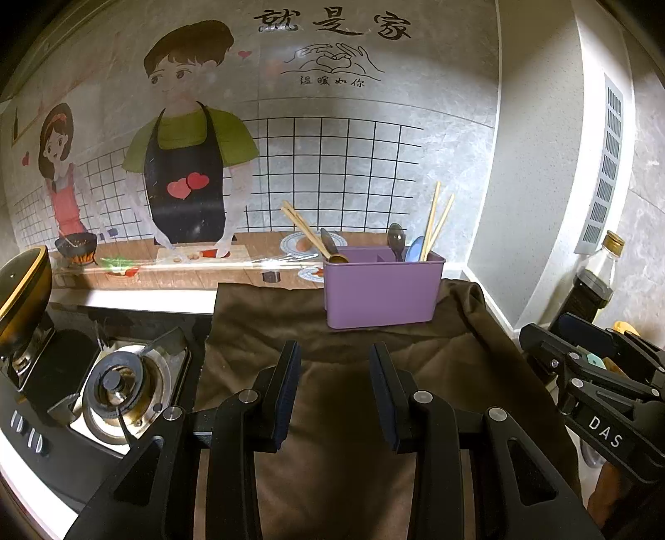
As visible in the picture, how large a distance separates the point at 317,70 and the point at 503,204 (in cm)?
36.9

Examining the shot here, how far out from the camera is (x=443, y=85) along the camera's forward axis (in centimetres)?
29.1

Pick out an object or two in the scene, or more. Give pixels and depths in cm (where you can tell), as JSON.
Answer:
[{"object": "gas stove burner", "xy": [114, 384]}, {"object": "purple utensil holder", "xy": [381, 291], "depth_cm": 37.2}, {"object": "dark pot", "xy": [21, 291]}, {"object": "brown cloth", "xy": [341, 374], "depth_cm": 32.7}]

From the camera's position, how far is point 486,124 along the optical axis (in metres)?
0.33

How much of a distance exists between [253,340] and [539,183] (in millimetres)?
483

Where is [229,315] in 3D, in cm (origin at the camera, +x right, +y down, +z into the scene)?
(-17.1, 5.7, 39.4)

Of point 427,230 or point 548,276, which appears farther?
point 427,230

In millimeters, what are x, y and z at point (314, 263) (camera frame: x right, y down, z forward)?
(-34, -31, 462)

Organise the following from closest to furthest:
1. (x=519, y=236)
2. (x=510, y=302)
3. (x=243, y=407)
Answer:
(x=243, y=407) → (x=519, y=236) → (x=510, y=302)

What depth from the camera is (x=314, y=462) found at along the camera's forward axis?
0.23 m

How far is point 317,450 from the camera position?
9.46 inches

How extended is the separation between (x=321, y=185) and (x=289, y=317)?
0.22 meters

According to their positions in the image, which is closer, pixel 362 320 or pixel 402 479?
pixel 402 479

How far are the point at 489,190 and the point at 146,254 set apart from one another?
2.259 ft

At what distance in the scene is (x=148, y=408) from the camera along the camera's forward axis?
24.4 cm

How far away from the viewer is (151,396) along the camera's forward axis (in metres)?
0.26

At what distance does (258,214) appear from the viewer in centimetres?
40.9

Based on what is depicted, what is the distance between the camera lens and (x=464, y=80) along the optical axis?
28.2 cm
